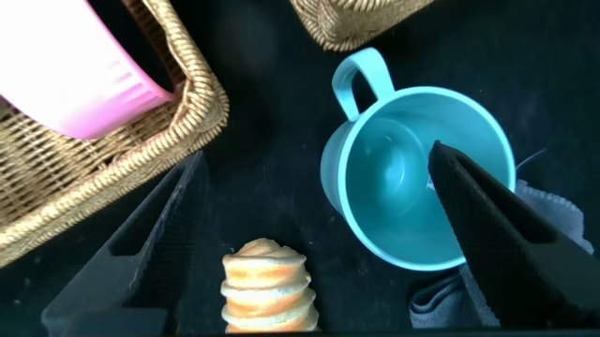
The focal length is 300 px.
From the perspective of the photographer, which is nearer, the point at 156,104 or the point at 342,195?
the point at 342,195

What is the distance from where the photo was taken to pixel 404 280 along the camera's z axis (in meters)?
0.227

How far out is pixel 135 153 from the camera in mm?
149

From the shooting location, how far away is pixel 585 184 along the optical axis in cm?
23.0

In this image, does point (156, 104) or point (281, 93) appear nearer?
point (156, 104)

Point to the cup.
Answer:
(423, 178)

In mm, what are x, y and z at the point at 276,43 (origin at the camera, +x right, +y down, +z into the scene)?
(-13, -88, 214)

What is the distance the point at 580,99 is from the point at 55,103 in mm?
338

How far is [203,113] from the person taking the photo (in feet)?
0.489

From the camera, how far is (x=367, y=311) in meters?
0.226

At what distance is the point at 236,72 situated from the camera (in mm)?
213

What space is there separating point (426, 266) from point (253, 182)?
0.127 m

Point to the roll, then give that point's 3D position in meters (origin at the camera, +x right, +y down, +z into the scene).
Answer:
(267, 286), at (-0.016, 0.073, 0.186)

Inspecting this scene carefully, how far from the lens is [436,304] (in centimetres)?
22.1

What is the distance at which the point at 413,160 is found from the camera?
204 mm

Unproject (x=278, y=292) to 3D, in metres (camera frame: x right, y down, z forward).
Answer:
(-0.009, 0.077, 0.185)

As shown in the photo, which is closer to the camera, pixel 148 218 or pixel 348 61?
pixel 148 218

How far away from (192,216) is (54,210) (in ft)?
0.318

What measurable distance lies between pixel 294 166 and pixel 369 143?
2.16 inches
